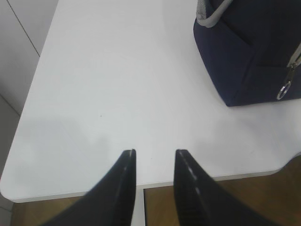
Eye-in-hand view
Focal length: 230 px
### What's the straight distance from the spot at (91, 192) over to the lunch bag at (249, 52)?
29.3 cm

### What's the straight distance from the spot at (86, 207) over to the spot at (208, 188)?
4.1 cm

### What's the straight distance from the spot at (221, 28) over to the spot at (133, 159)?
30.2 cm

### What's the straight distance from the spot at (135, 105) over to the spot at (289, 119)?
25.1 cm

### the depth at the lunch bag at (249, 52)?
30.9 cm

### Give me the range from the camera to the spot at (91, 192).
7.9 cm

